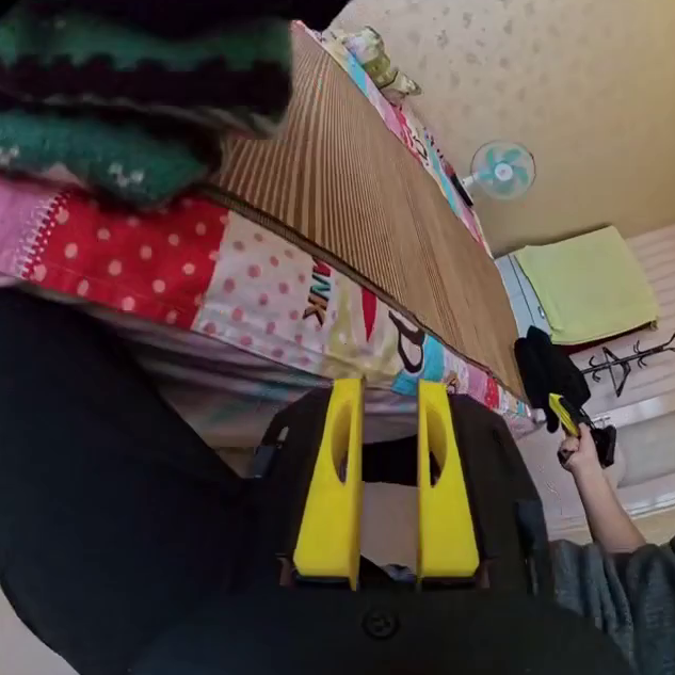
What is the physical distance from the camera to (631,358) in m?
2.038

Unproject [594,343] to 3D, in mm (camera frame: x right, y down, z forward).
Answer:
(2624, -44, 2380)

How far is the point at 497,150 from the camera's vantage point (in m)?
1.747

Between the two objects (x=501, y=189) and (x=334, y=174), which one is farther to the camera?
(x=501, y=189)

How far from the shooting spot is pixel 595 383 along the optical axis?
2.284 m

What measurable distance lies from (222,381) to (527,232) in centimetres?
333.3

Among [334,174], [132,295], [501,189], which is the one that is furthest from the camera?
[501,189]

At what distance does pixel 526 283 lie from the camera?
8.801ft

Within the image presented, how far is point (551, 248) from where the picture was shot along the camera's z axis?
263.4 centimetres

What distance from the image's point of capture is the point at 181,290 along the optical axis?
0.238 meters

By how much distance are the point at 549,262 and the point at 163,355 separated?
339.8 centimetres

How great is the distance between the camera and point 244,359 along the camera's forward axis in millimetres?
309

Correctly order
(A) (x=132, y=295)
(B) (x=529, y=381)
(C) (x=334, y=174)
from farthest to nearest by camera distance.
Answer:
(B) (x=529, y=381)
(C) (x=334, y=174)
(A) (x=132, y=295)

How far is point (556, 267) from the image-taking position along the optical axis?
2.554 m

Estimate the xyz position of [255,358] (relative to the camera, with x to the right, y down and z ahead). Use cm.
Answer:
(-8.6, 2.0, 31.2)

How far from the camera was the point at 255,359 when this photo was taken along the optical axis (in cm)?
31.1

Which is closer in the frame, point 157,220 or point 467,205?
point 157,220

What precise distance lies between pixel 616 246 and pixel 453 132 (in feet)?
6.955

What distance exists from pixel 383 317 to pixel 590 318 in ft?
9.661

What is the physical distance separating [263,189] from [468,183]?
2.296 metres

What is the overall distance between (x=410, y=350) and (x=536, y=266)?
3.034 metres

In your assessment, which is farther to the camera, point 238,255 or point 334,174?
point 334,174

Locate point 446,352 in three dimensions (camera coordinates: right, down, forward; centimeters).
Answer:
(22.1, 2.7, 58.9)
